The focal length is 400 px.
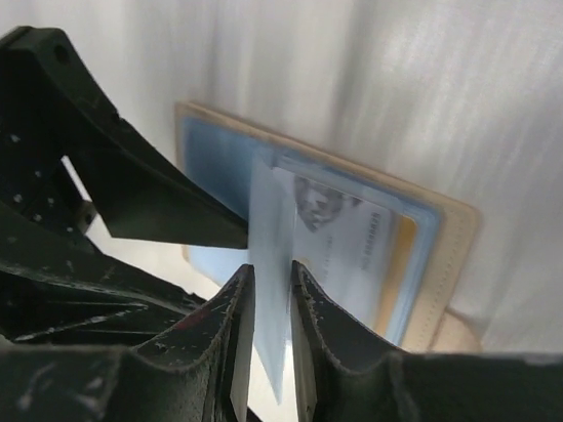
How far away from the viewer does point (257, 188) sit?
0.178 m

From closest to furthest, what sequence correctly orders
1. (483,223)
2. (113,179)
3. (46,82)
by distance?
1. (483,223)
2. (46,82)
3. (113,179)

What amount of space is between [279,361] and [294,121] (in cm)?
10.8

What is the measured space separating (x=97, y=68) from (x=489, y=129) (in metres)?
0.243

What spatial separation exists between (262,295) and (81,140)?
0.327 feet

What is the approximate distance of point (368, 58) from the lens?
13.4cm

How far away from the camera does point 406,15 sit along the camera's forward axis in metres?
0.121

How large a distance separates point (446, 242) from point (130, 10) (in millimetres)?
200

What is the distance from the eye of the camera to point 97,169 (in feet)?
0.573

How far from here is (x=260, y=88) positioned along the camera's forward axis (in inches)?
6.73

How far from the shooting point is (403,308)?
0.150 meters

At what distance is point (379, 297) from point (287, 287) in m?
0.036

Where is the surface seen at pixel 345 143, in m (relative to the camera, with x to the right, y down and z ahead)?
(0.024, -0.025, 0.151)

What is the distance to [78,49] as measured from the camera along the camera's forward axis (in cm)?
27.3

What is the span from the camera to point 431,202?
0.134 m

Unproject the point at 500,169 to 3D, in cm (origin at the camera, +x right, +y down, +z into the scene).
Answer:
(6.4, -1.2, 11.6)

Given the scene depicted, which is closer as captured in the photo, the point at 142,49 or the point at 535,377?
the point at 535,377

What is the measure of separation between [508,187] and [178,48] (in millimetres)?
162

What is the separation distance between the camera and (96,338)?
6.21 inches

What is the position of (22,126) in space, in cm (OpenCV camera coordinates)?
(-10.0, -3.3, 15.4)

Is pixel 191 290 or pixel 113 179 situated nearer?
pixel 113 179

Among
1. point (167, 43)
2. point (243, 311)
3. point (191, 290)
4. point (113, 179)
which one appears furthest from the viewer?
point (191, 290)
